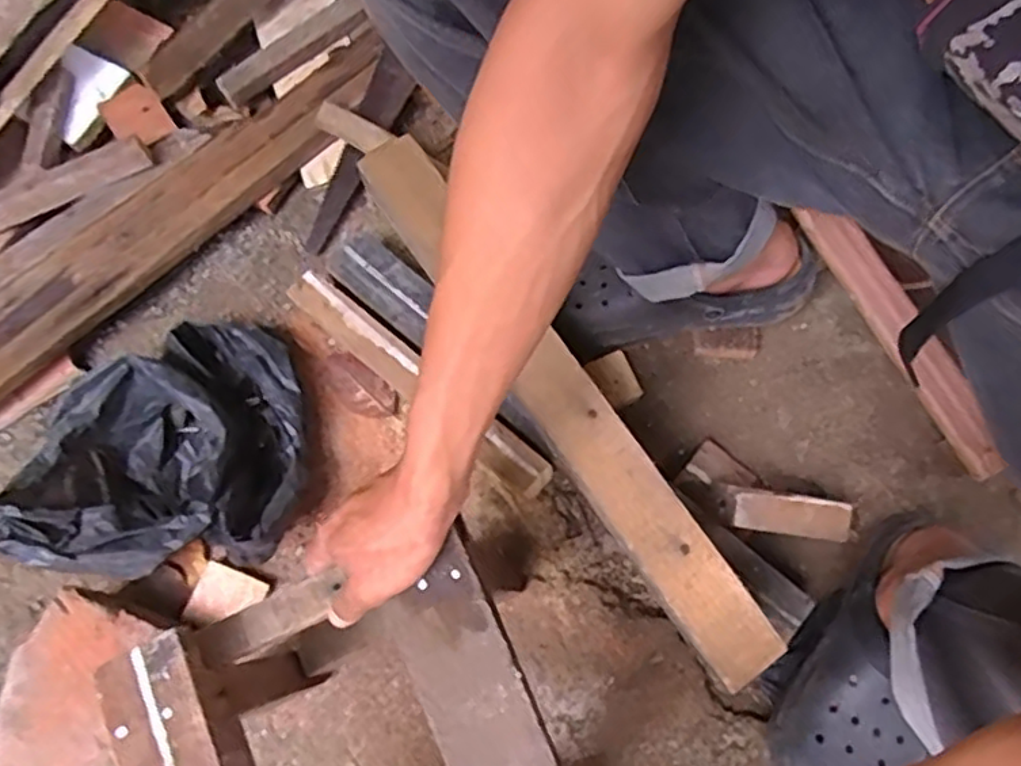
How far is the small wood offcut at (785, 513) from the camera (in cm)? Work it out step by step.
Endpoints: (734, 506), (853, 523)
True size: about 10.8 cm
Size in pixels = sqrt((853 - 734)^2 + (523 - 506)^2) = 120 px
Focal length: about 760 px
Distance from the camera = focal length * true size / size in pixels = 760 * 10.8 / 120 = 68.4 cm
